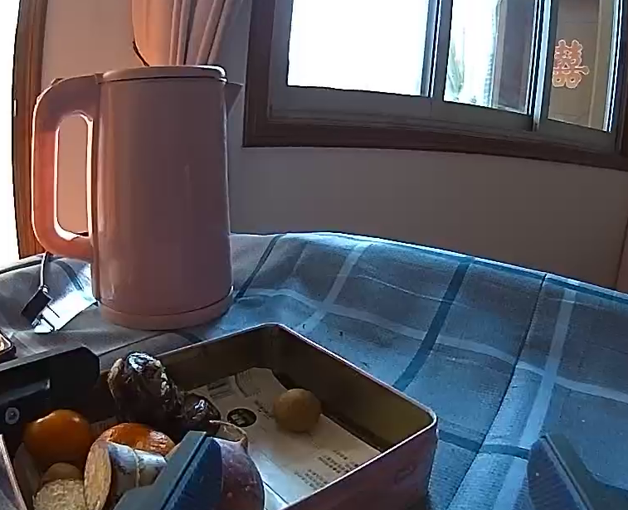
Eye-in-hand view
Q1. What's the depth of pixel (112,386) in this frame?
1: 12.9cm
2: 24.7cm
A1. 2

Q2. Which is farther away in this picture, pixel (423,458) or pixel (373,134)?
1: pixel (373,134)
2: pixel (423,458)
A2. 1

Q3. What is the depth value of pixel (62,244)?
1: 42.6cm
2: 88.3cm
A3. 1

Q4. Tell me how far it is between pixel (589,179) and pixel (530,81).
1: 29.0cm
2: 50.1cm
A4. 2

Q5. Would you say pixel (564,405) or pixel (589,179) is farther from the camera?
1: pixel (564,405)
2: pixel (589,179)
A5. 2

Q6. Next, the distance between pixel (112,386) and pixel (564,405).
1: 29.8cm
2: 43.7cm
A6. 1

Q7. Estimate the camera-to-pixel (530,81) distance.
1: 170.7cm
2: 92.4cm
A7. 1

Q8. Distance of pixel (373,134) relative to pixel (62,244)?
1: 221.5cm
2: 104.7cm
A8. 2

